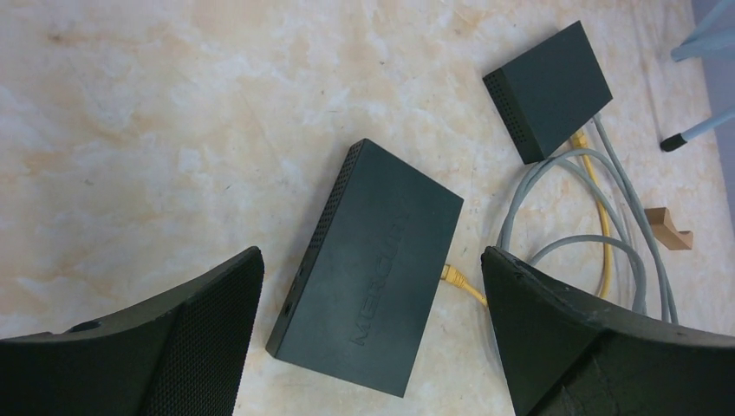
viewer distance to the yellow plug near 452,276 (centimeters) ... 30.4
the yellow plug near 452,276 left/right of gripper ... right
